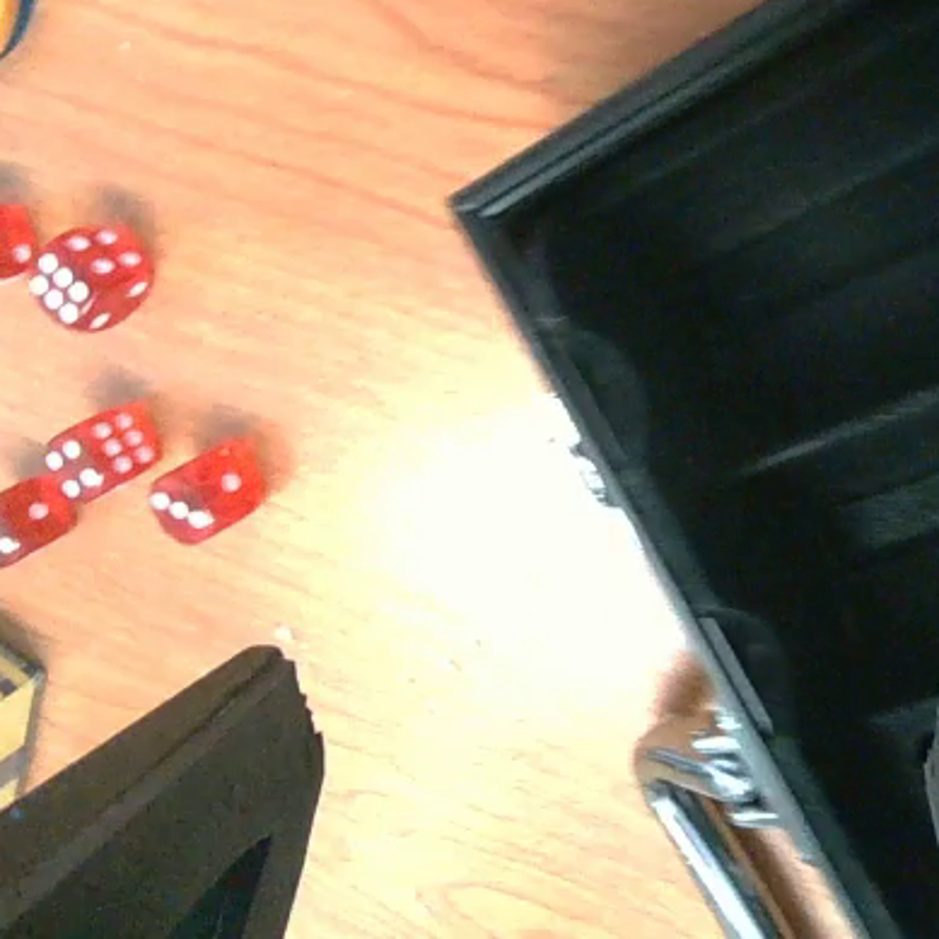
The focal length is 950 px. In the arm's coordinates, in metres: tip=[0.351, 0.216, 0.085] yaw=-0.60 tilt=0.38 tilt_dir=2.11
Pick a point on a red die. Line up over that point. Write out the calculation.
Red die: pixel (90, 286)
Going straight down, the gripper lands at: (715, 535)
Offset right in the picture ≈ -0.131 m
Offset up in the picture ≈ 0.021 m
Picture right, in the arm's axes = (cos(yaw), sin(yaw)) = (cos(-0.60), sin(-0.60)) = (0.825, -0.565)
Picture up, in the arm's axes = (-sin(yaw), cos(yaw)) = (0.565, 0.825)
Move = offset right × picture right + offset up × picture up = -0.131 × (0.825, -0.565) + 0.021 × (0.565, 0.825) = (-0.096, 0.091) m
Target = tip + move = (0.351, 0.216) + (-0.096, 0.091) = (0.255, 0.307) m
Length of the move = √((-0.096)² + 0.091²) = 0.132 m
Lined up already (within 0.02 m)? 0.132 ≥ 0.02, so no
